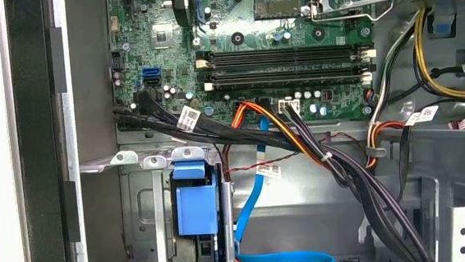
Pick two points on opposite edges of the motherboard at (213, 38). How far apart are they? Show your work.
Actual size ≈ 24.6 cm
Edge pixels: (110, 38), (371, 38)
Apparent size = 371 − 110 = 261 px
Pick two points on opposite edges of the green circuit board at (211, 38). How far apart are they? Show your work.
Actual size ≈ 24.6 cm
Edge pixels: (110, 38), (371, 38)
Apparent size = 371 − 110 = 261 px
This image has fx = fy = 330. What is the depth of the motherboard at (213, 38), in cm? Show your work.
Distance from the camera = focal length × actual size ÷ apparent size = 330 × 24.6 ÷ 261 = 31.1 cm
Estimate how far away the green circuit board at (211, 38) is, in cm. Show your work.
Distance from the camera = focal length × actual size ÷ apparent size = 330 × 24.6 ÷ 261 = 31.1 cm
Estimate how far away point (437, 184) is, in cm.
22.4
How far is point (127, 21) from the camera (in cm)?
30.7
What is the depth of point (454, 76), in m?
0.312
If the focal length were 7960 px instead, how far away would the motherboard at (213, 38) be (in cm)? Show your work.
Distance from the camera = focal length × actual size ÷ apparent size = 7960 × 24.6 ÷ 261 = 750.3 cm
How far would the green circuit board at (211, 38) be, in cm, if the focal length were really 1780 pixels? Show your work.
Distance from the camera = focal length × actual size ÷ apparent size = 1780 × 24.6 ÷ 261 = 167.8 cm
